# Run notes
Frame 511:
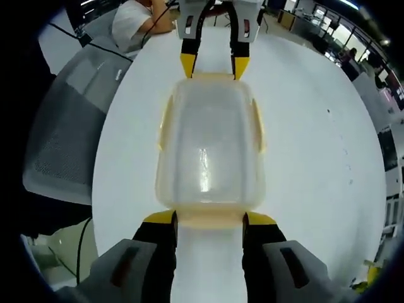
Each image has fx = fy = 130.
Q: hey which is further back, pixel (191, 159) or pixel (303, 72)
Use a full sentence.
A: When pixel (191, 159) and pixel (303, 72) are compared by camera distance, the farther is pixel (303, 72).
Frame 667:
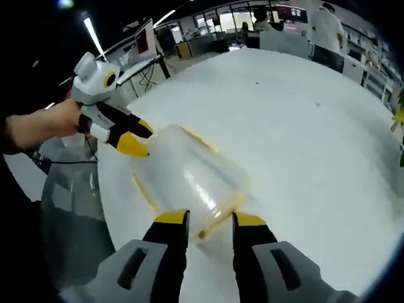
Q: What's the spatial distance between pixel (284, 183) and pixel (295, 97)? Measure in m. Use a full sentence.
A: Measured point to point, pixel (284, 183) and pixel (295, 97) are 0.268 metres apart.
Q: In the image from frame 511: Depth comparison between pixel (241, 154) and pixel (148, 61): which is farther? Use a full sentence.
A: Given pixel (241, 154) and pixel (148, 61), the farther one from the lens is pixel (148, 61).
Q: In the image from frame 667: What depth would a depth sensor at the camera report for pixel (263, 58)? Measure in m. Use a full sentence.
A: From where the picture was taken, pixel (263, 58) is about 0.560 metres away.
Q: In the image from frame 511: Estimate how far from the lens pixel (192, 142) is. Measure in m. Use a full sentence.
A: The estimated depth of pixel (192, 142) from the camera is 0.184 metres.
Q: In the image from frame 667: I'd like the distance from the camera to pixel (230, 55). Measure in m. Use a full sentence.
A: Pixel (230, 55) is at a depth of 0.684 metres.
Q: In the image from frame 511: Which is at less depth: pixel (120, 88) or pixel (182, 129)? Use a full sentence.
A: Looking at pixel (120, 88) and pixel (182, 129), what sits nearer the lens is pixel (182, 129).
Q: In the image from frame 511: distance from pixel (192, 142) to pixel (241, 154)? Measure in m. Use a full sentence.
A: From pixel (192, 142) to pixel (241, 154) it is 0.069 metres.
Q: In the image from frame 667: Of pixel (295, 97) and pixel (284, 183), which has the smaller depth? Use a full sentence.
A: Checking pixel (295, 97) against pixel (284, 183), the one with less depth is pixel (284, 183).
